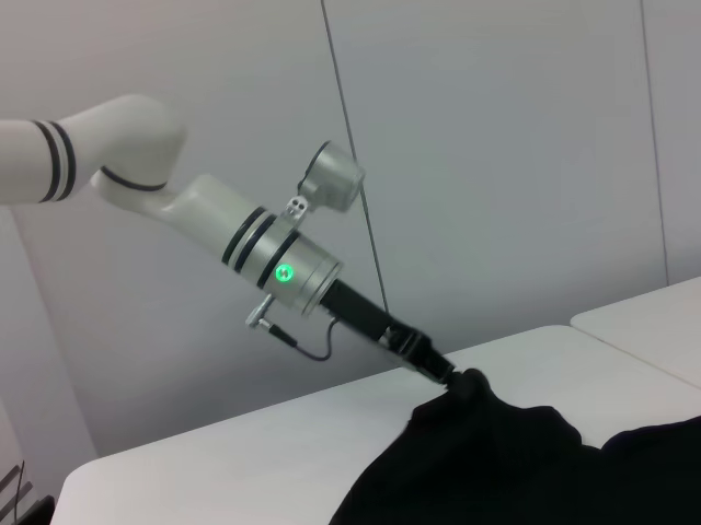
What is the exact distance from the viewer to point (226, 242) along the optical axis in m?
0.52

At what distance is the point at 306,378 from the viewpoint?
33.97 inches

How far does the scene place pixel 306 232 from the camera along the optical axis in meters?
0.82

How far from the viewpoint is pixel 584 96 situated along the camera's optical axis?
838 mm

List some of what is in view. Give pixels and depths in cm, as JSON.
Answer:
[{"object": "grey wall", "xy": [493, 131], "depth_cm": 83.1}, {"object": "shirt", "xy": [493, 448], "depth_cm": 51.2}]

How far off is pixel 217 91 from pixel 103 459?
1.396 feet

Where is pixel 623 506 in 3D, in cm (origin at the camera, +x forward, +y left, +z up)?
(45.7, -18.2, -16.6)

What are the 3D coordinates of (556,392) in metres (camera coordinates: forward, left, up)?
(0.653, -0.196, -0.125)

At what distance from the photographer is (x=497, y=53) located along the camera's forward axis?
0.81 meters

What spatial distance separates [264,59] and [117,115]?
312 millimetres

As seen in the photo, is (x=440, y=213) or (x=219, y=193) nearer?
(x=219, y=193)

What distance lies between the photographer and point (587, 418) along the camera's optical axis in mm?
594

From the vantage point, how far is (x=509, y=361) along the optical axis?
0.74 meters

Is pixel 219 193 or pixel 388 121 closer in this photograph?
pixel 219 193

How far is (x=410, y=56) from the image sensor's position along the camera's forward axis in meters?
0.79

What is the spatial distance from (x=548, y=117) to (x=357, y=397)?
0.42 metres

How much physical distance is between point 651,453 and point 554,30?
52.3 cm
